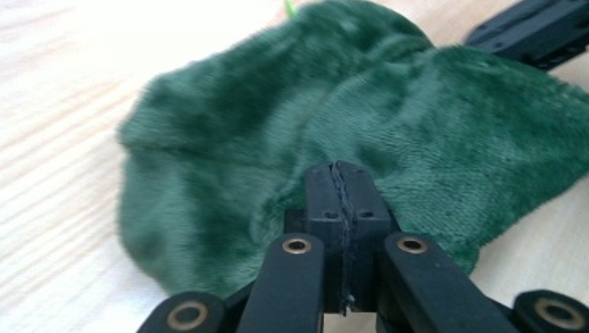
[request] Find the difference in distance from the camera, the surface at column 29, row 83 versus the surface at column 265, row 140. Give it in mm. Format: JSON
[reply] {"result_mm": 47}
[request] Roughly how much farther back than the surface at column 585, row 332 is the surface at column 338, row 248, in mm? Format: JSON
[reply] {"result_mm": 28}
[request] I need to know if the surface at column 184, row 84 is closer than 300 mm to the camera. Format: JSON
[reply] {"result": true}
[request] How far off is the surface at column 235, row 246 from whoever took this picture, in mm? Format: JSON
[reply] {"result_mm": 106}
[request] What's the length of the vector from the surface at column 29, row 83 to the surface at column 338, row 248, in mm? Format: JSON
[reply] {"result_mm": 209}
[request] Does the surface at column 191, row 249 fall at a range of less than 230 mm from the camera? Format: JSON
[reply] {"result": true}
